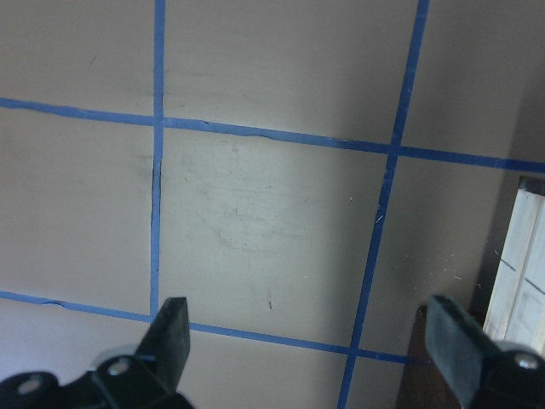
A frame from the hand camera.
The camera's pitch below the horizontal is 72°.
